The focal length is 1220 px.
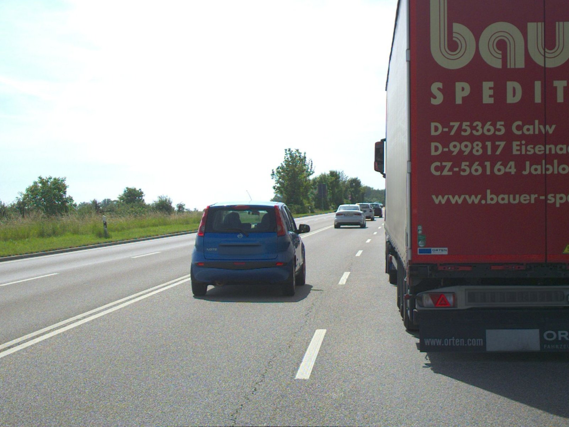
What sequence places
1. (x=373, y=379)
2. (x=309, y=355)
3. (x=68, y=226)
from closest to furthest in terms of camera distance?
(x=373, y=379)
(x=309, y=355)
(x=68, y=226)

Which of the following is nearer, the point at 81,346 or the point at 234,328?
the point at 81,346

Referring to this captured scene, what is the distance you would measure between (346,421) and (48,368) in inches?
153

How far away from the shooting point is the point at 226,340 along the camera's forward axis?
1366 centimetres

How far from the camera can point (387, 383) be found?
10.4 meters

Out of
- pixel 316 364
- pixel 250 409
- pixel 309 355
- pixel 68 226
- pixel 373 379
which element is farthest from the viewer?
pixel 68 226

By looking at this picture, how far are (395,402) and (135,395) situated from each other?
2.09 metres

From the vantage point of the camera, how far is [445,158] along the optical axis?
36.3ft

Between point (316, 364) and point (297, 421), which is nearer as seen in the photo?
point (297, 421)

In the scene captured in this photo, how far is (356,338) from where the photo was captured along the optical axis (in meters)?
13.9

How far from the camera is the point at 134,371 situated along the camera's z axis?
11068 millimetres

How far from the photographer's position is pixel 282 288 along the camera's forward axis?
1846cm

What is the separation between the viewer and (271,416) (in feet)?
28.7

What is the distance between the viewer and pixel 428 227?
431 inches

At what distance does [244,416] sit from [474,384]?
8.22ft

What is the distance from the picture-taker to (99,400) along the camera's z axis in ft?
31.1

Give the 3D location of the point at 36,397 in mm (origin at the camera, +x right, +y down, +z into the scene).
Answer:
(-1970, 1452, 9637)

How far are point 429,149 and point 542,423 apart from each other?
3.21 metres

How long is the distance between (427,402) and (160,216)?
57258 mm

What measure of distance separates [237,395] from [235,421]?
1.14 metres

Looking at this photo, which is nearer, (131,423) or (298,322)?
(131,423)

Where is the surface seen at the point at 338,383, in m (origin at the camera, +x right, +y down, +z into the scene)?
(0.46, 1.44, 10.48)

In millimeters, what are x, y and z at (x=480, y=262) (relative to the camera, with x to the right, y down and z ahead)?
(1752, 438, 10910)
